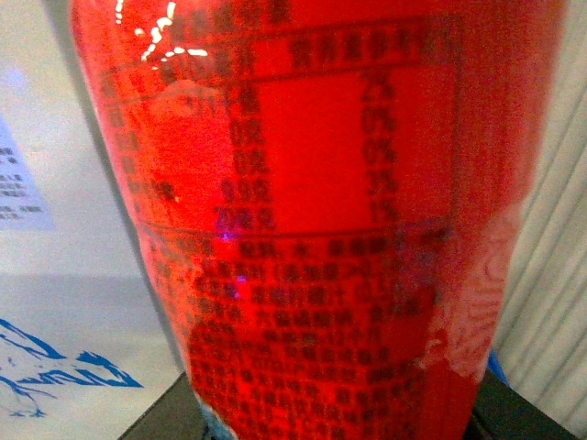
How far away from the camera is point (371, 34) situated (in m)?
0.048

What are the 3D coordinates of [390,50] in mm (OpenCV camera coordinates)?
(13, -23, 49)

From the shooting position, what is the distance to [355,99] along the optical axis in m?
0.050

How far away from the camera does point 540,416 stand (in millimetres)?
64

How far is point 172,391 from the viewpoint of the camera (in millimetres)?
69

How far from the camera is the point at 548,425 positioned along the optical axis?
6.2 centimetres

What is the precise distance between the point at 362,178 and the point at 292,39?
0.068ft

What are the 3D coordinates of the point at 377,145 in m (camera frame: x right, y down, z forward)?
(0.012, -0.011, 0.051)

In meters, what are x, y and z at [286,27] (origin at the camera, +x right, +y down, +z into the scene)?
(-0.001, -0.026, 0.048)

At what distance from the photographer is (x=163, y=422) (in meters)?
0.062

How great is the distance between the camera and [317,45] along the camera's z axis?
0.157 ft

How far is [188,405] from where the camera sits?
0.217 ft

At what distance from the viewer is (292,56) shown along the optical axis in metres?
0.048
